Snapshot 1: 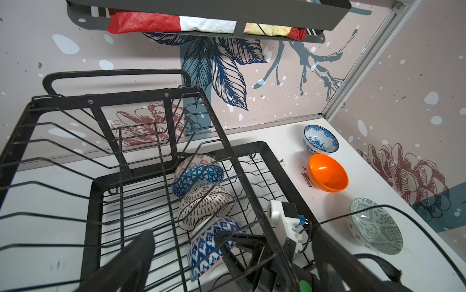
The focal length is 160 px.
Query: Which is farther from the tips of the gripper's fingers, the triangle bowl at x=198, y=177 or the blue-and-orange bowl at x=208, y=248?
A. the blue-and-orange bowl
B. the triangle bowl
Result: B
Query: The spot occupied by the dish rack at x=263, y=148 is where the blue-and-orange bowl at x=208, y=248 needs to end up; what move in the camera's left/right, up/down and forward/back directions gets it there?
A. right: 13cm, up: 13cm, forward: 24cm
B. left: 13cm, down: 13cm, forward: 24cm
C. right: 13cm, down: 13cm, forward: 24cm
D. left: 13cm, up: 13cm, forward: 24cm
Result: A
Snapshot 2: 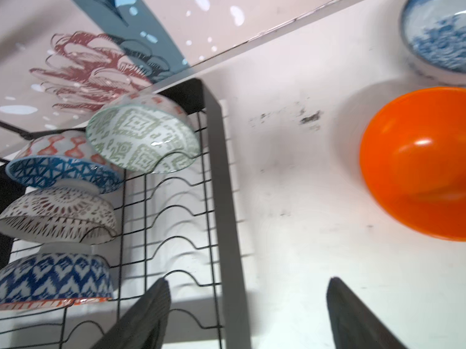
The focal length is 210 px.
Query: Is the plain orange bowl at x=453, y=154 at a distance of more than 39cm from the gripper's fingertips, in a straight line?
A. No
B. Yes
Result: A
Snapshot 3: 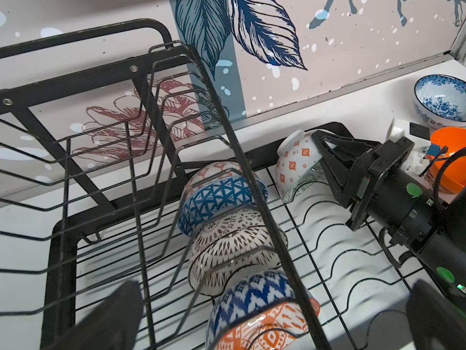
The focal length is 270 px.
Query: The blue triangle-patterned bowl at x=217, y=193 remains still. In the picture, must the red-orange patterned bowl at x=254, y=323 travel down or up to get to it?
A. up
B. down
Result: A
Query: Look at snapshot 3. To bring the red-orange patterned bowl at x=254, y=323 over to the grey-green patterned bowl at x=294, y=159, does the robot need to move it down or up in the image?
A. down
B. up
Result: B
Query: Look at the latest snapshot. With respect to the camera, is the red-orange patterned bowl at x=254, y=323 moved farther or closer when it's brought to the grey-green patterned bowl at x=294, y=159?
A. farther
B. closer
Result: A
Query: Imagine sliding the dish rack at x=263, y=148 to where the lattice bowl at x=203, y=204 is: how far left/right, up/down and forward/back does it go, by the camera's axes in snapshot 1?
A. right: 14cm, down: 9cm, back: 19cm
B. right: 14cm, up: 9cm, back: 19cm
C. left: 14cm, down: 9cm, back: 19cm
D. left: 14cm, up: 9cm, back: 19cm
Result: C
